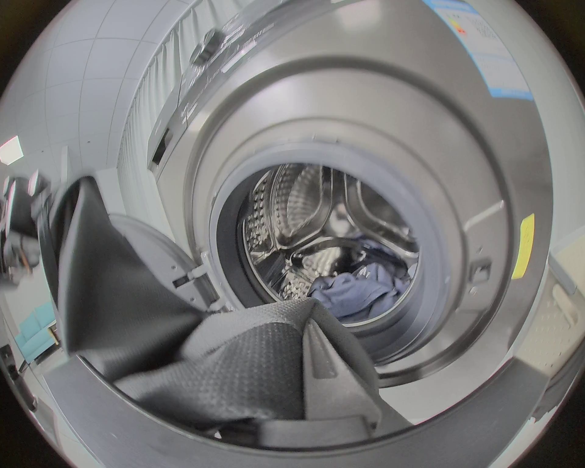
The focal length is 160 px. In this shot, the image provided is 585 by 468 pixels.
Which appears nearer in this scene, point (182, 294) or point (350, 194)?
point (182, 294)

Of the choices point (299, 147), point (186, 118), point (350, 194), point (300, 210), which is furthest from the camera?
point (300, 210)

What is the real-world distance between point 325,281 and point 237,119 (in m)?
0.394

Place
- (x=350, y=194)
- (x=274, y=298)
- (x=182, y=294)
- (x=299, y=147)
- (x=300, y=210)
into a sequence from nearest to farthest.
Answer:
(x=299, y=147)
(x=182, y=294)
(x=274, y=298)
(x=350, y=194)
(x=300, y=210)

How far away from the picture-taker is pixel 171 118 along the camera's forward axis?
17.4cm

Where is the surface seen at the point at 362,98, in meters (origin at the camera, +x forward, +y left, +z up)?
(0.093, -0.053, 0.104)

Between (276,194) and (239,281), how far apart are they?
32.1 centimetres

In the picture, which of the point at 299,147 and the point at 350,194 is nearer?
the point at 299,147

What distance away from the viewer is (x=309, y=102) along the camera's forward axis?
0.369 feet

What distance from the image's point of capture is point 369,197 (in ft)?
1.235

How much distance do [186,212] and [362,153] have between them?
28.5 cm

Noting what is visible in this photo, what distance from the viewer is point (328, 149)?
116mm

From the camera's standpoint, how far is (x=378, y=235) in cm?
39.6

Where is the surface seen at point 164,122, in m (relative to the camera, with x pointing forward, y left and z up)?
(0.189, 0.221, 0.193)

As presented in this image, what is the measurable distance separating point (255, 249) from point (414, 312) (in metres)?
0.468

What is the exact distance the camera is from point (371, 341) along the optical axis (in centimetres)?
20.3

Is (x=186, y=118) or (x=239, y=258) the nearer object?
(x=186, y=118)

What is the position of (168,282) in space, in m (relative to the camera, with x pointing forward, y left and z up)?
(0.230, 0.221, -0.087)

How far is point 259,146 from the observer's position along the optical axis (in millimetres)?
149

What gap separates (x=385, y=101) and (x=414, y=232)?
0.103 metres

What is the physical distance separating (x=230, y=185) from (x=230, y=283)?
17.9 cm

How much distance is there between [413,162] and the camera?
3.76 inches

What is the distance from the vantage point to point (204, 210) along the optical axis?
0.761 feet
